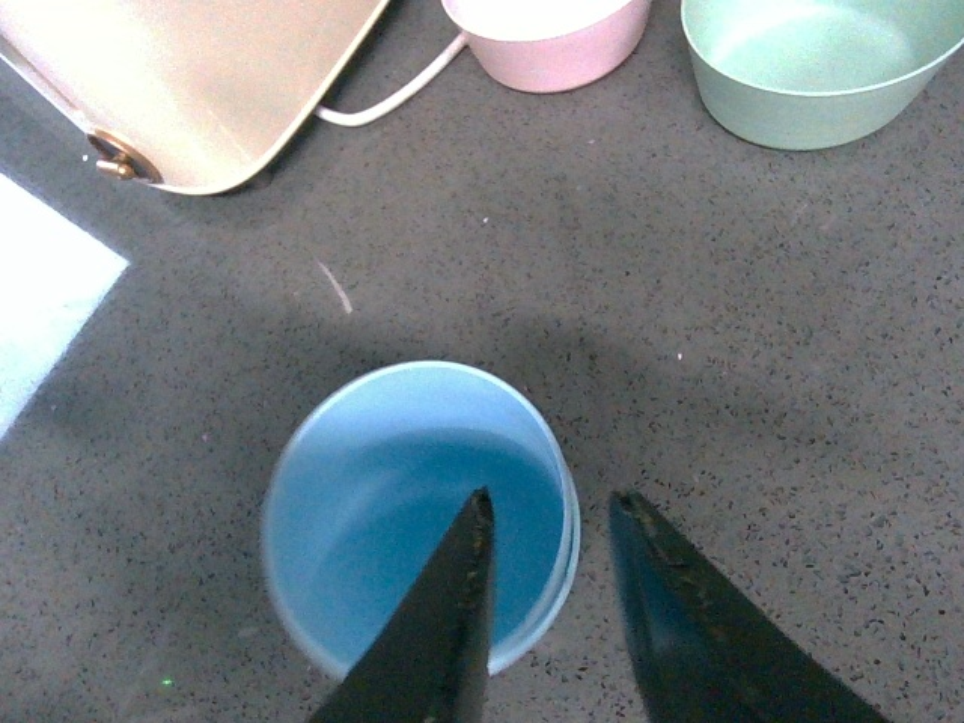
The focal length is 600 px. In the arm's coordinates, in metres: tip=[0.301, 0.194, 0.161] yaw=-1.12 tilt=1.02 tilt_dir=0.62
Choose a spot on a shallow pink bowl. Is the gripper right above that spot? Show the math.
Shallow pink bowl: at (567, 61)
Going straight down, the gripper lands at: (572, 557)
Error right in the image ~ 0.005 m
Error up in the image ~ 0.250 m
Image right, in the arm's axes = (cos(yaw), sin(yaw)) = (cos(-1.12), sin(-1.12)) = (0.436, -0.900)
Image up, in the arm's axes = (-sin(yaw), cos(yaw)) = (0.900, 0.436)
Move = error right * image right + error up * image up = 0.005 * (0.436, -0.900) + 0.250 * (0.900, 0.436) = (0.227, 0.104) m
New position = tip + move = (0.301, 0.194) + (0.227, 0.104) = (0.528, 0.298) m
Distance to move = sqrt(0.227**2 + 0.104**2) = 0.250 m
Lined up (within 0.02 m)? 0.250 >= 0.02, so no
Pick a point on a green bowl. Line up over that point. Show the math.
Green bowl: at (794, 74)
Going straight down, the gripper lands at: (572, 557)
Error right in the image ~ 0.112 m
Error up in the image ~ 0.237 m
Image right, in the arm's axes = (cos(yaw), sin(yaw)) = (cos(-1.12), sin(-1.12)) = (0.436, -0.900)
Image up, in the arm's axes = (-sin(yaw), cos(yaw)) = (0.900, 0.436)
Move = error right * image right + error up * image up = 0.112 * (0.436, -0.900) + 0.237 * (0.900, 0.436) = (0.262, 0.003) m
New position = tip + move = (0.301, 0.194) + (0.262, 0.003) = (0.563, 0.197) m
Distance to move = sqrt(0.262**2 + 0.003**2) = 0.262 m
Already lined up (within 0.02 m)? 0.262 >= 0.02, so no
